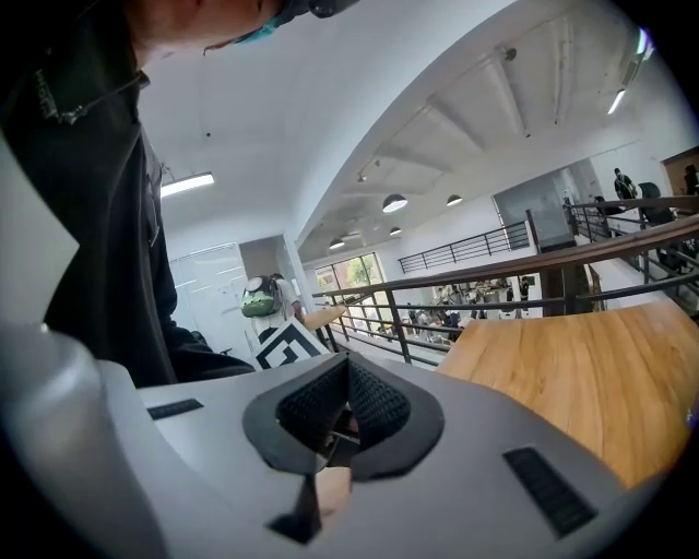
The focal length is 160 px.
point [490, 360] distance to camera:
0.42 m.
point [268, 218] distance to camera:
2.88 m.
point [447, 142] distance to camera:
3.24 m.
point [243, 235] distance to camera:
2.63 m.
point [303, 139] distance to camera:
1.83 m.
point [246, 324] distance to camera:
2.44 m.
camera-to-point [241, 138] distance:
1.74 m.
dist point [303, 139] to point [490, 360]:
2.81 m.
